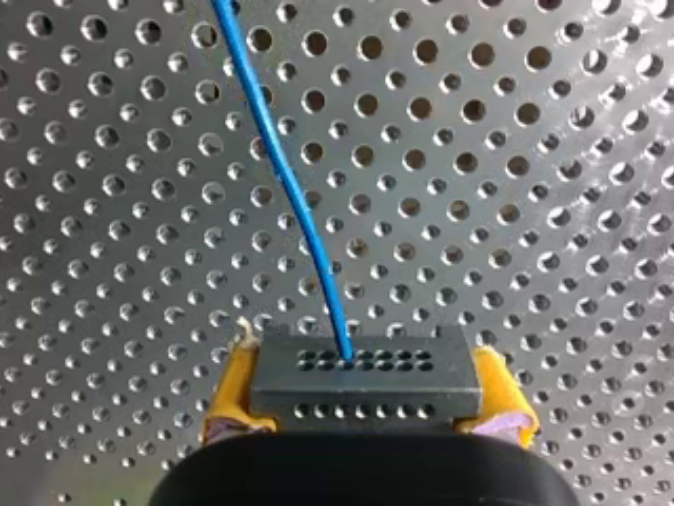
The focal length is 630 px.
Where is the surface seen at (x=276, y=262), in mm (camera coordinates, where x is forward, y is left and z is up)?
(272, 26, -4)

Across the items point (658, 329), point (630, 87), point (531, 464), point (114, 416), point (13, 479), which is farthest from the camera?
point (13, 479)

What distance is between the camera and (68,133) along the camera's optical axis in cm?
25.4

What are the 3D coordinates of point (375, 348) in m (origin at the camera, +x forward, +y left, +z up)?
(0.121, -0.007, -0.018)

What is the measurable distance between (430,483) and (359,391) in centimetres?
3.4

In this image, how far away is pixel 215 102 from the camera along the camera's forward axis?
24.4 cm

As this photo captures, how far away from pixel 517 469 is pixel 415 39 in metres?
0.182

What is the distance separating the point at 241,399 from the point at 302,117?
14.9cm

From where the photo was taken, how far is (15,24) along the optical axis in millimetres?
238

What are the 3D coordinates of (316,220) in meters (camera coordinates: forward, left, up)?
(0.262, 0.008, 0.013)

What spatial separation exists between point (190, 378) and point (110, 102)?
13.0cm

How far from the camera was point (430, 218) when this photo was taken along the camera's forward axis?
258 mm

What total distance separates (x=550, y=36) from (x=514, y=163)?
0.048 metres

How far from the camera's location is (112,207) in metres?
0.266

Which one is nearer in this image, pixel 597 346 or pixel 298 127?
pixel 298 127

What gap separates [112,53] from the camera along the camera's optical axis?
0.785 ft

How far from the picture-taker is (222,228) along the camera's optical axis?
10.50 inches

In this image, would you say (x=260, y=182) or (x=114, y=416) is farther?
(x=114, y=416)

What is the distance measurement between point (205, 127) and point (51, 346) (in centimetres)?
13.5

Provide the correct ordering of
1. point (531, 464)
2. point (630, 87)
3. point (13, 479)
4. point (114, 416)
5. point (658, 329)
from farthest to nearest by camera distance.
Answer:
point (13, 479) → point (114, 416) → point (658, 329) → point (630, 87) → point (531, 464)

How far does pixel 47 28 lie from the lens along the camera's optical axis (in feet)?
0.786

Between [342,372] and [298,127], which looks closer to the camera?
[342,372]

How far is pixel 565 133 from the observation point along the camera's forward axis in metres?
0.239
